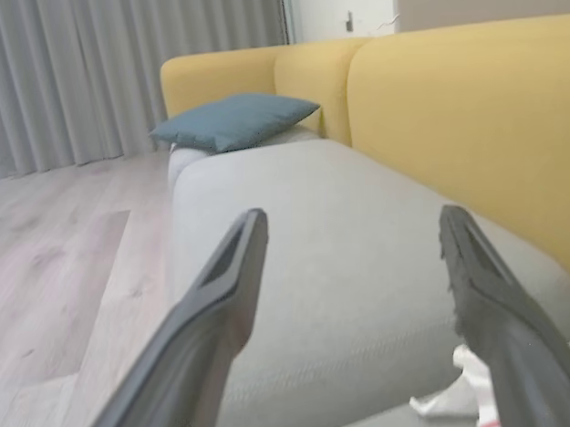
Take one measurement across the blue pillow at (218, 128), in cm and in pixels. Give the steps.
True span: about 52.5 cm
Edge pixels: (170, 143), (306, 101)
Apparent span = sqrt((306 - 170)^2 + (143 - 101)^2) = 142 px
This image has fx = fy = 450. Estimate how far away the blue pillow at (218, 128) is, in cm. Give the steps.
Depth = focal length * true span / apparent span = 450 * 52.5 / 142 = 166.4 cm
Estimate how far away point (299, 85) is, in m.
2.07
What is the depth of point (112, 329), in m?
1.17
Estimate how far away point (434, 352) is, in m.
0.53
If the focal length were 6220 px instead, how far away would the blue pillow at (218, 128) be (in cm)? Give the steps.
Depth = focal length * true span / apparent span = 6220 * 52.5 / 142 = 2299.6 cm
